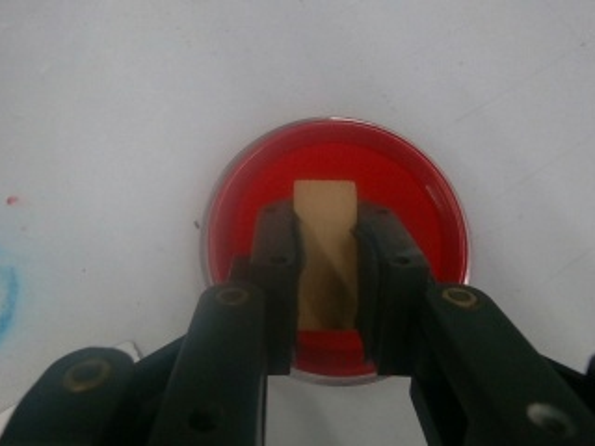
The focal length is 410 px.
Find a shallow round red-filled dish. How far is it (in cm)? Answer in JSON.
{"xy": [326, 147], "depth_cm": 12.7}
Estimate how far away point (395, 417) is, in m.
0.12
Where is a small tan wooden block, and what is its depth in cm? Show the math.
Position in the image: (324, 199)
Edges: (325, 181), (325, 327)
Apparent size = 327 − 181 = 146 px
Real size ≈ 3.2 cm
Depth = focal length × real size ÷ apparent size = 410 × 3.2 ÷ 146 = 9.0 cm
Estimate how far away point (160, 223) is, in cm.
13.2
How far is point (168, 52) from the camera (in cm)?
14.7
